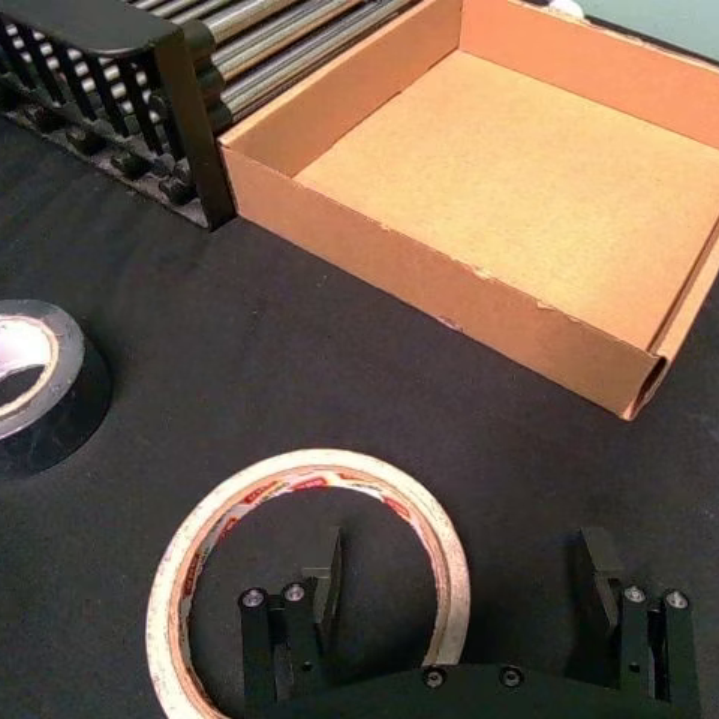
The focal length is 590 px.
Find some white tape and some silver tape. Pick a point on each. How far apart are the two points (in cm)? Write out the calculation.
White tape: at (304, 472), depth: about 20.1 cm
Silver tape: at (51, 429), depth: about 19.0 cm
Gap in the image plane: about 8.2 cm
Depth gap = 20.1 - 19.0 = 1.1 cm
Straight-line distance = sqrt(gap in the image plane^2 + depth gap^2) = sqrt(8.2^2 + 1.1^2) = 8.3 cm
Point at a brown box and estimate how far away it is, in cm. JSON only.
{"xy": [408, 286], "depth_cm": 24.1}
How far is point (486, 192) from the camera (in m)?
0.293
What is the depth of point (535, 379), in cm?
23.1
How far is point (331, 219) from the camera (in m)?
0.237
